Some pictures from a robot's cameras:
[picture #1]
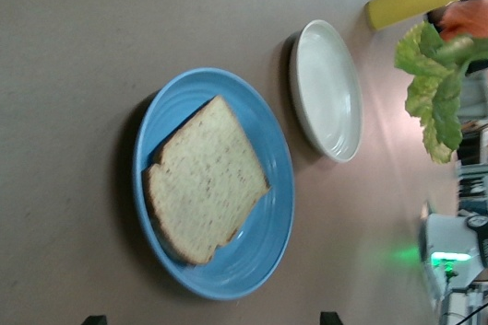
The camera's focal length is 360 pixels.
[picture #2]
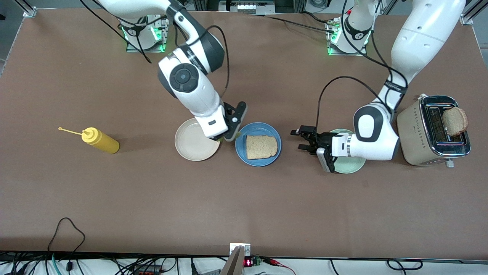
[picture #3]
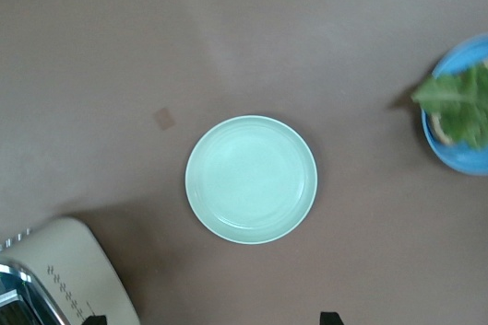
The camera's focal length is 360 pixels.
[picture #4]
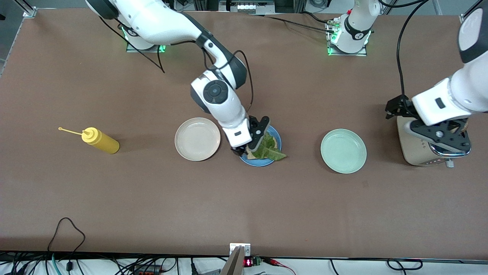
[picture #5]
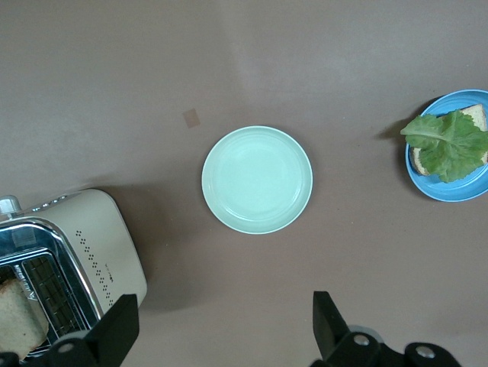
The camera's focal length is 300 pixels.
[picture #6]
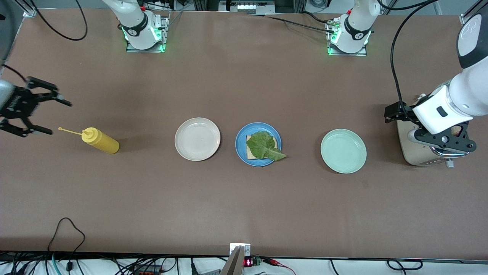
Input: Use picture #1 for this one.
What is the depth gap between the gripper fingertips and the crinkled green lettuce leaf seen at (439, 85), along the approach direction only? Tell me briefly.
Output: About 30.4 cm, forward only.
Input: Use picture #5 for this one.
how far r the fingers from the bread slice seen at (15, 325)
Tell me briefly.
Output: The bread slice seen at (15, 325) is 40.6 cm away.
